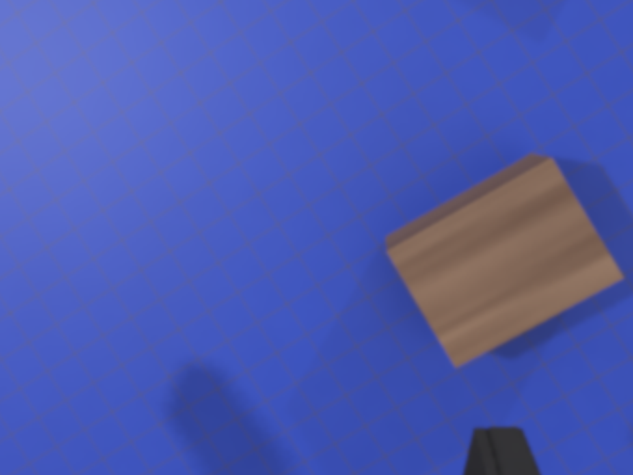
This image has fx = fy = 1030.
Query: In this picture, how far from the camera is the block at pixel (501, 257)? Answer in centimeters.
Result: 20.4 centimeters
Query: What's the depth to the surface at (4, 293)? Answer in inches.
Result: 9.4 inches
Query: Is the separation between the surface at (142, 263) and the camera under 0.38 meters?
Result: yes
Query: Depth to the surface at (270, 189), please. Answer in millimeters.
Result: 232 millimeters
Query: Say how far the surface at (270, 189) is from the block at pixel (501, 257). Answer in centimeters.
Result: 5.5 centimeters
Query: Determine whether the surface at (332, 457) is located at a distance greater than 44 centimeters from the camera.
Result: no
